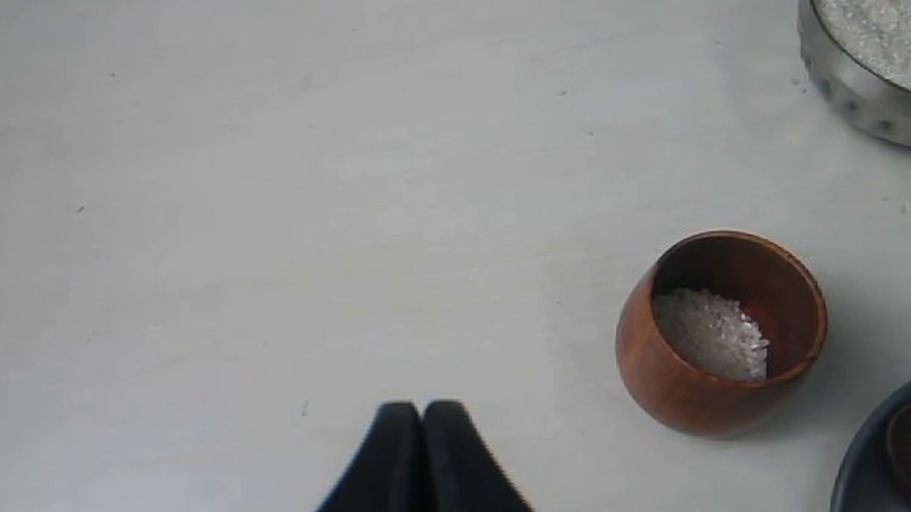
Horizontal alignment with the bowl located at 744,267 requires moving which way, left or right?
Right.

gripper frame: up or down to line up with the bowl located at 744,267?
Down.

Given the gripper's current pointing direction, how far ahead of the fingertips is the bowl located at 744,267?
8.1in.

